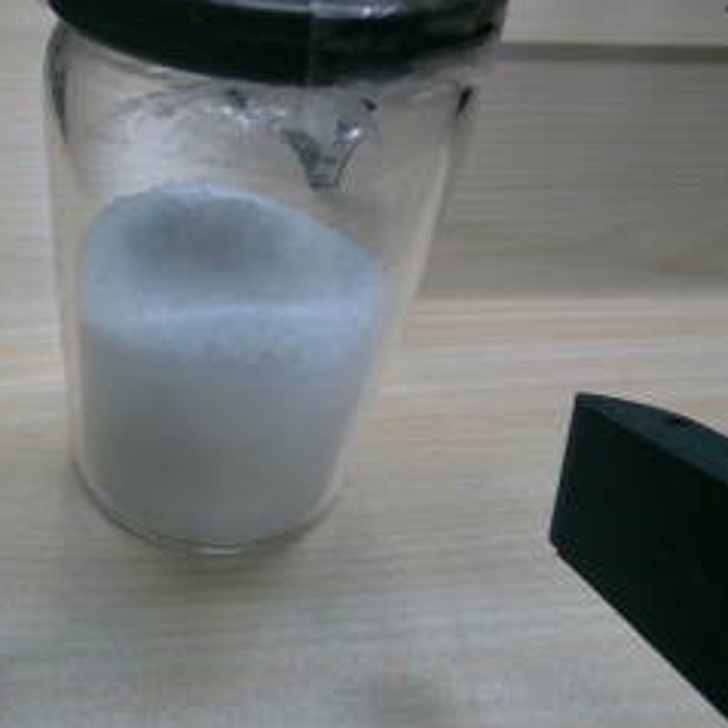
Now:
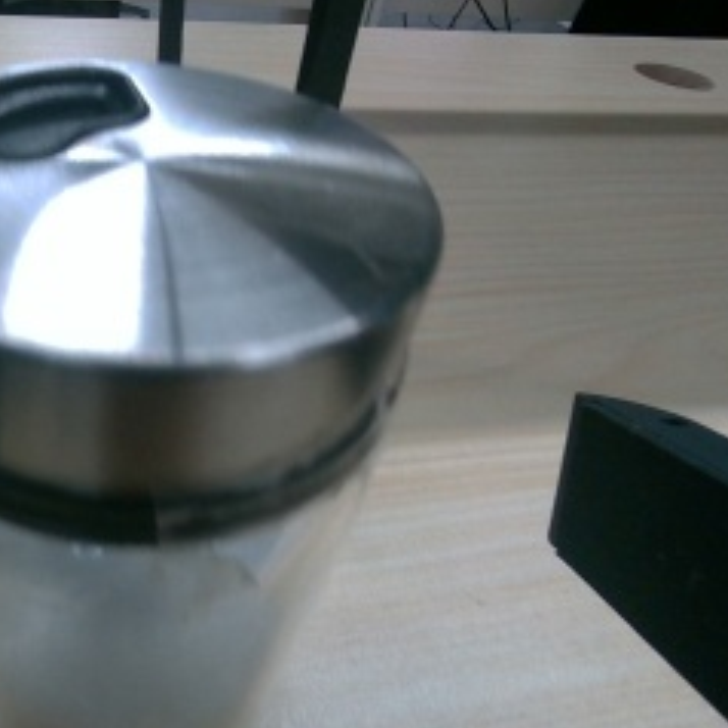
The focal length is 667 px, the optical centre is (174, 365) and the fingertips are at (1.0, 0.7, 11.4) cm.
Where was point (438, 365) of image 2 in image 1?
[513, 240]
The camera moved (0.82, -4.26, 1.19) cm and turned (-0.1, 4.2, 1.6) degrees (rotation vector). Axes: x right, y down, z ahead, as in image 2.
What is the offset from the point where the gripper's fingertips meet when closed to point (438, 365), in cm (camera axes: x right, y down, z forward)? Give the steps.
Same point in image 1: (513, 240)
Lens distortion: small
Corrected for the turn = (513, 240) rotated by (0.1, -4.2, -1.6) degrees = (450, 235)
Shift in y = 235 − 365 = -130 px
Pixels from centre = 235 − 365 = -130 px
Depth = (focal length × move down − pixels from centre × move ahead) / shift = (667 × (-4.26) − (-130) × 1.19) / (-130) = (-2841.42 − (-154.7)) / (-130) = -2686.72 / (-130) = 20.7 cm
Right of the camera = (x − centre x) × depth / focal length = (438 − 174) × 20.7 / 667 = 8.2 cm
Down from the camera = (y − centre y) × depth / focal length = (365 − 365) × 20.7 / 667 = 0.0 cm
Offset = (right, down, depth) − fingertips = (8.2, 0.0, 20.7) − (1.0, 0.7, 11.4) = (7.2, -0.7, 9.3) cm
Between the fingers? no
